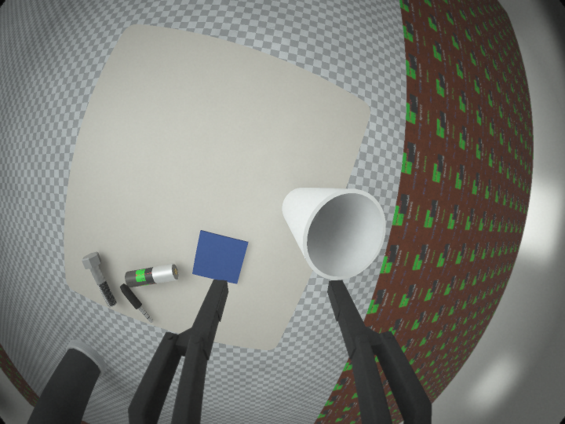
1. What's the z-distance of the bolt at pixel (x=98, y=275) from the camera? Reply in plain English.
In this image, the depth of the bolt at pixel (x=98, y=275) is roughly 20.1 cm.
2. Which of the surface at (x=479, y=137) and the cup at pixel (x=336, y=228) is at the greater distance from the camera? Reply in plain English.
From the camera's viewpoint, the farther of the surface at (x=479, y=137) and the cup at pixel (x=336, y=228) is the surface at (x=479, y=137).
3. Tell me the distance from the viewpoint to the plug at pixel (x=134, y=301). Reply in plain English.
Looking through the camera, the plug at pixel (x=134, y=301) is about 22.6 cm away.
